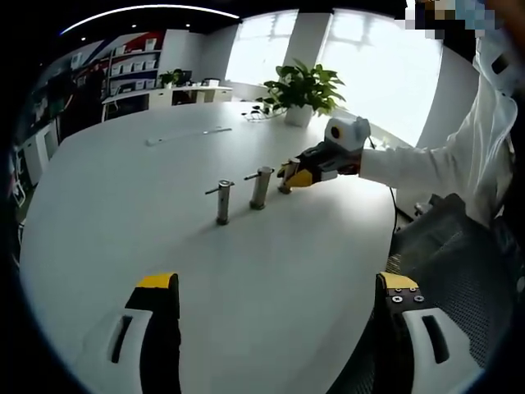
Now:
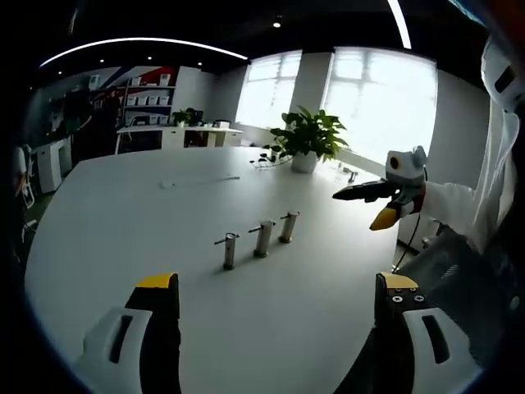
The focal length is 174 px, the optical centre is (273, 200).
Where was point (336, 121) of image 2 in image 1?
[334, 76]
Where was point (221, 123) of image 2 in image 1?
[211, 81]
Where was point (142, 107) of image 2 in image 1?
[127, 75]
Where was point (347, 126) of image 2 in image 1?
[345, 82]
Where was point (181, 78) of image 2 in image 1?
[168, 41]
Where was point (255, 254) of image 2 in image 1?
[252, 207]
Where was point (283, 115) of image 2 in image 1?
[277, 68]
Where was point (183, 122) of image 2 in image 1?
[170, 83]
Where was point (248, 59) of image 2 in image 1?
[239, 18]
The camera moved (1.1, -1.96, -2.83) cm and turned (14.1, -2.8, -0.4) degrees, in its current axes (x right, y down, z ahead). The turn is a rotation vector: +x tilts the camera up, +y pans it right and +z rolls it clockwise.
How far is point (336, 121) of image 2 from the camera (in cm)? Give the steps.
In image 1: (334, 76)
Lens distortion: too large to triangulate
Estimated depth: about 76.9 cm
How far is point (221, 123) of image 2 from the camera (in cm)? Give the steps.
In image 1: (211, 81)
Lens distortion: too large to triangulate
Estimated depth: about 351.3 cm
